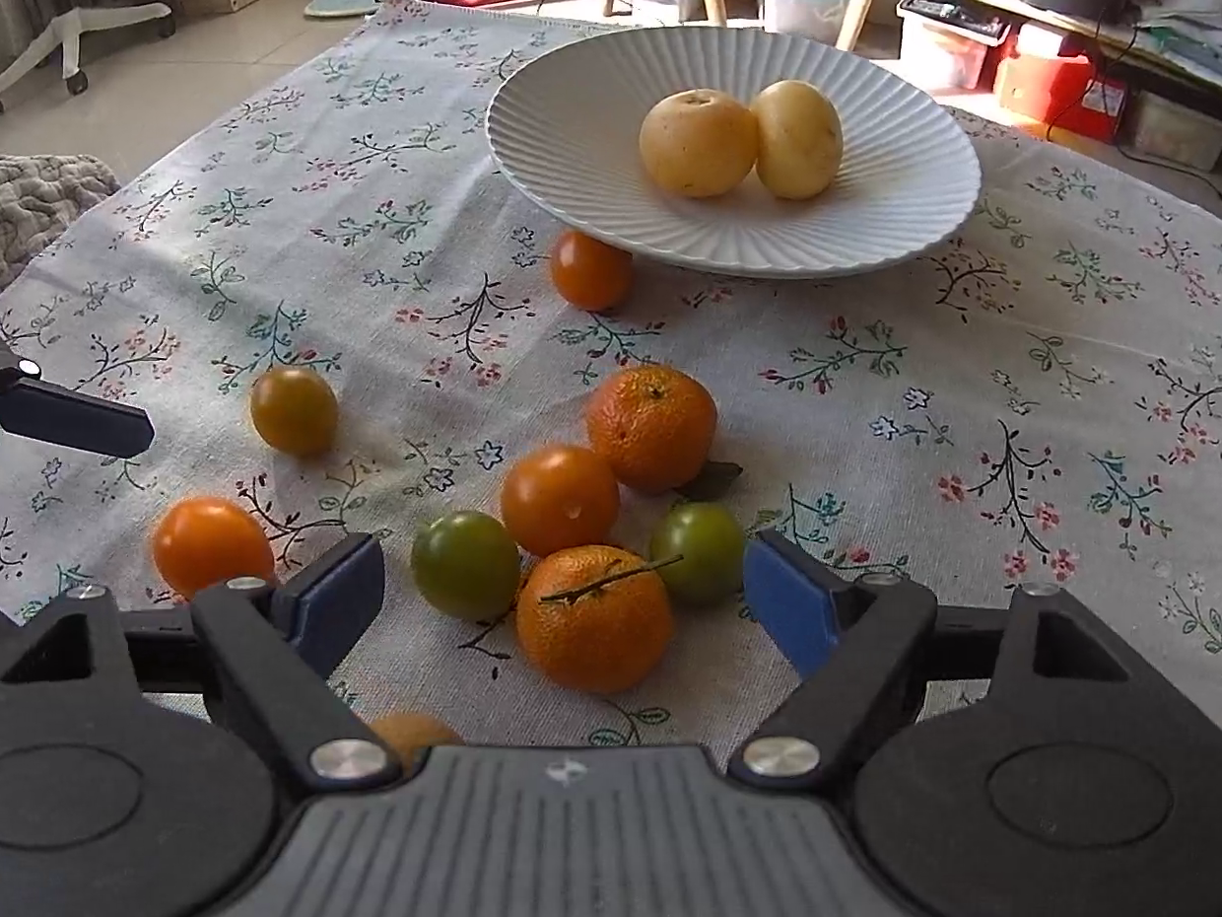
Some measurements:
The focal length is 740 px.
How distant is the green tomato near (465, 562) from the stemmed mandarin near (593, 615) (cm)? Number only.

3.9

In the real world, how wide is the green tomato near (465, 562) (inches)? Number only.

1.2

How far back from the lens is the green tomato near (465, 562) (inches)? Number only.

7.3

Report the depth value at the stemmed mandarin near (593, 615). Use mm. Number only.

165

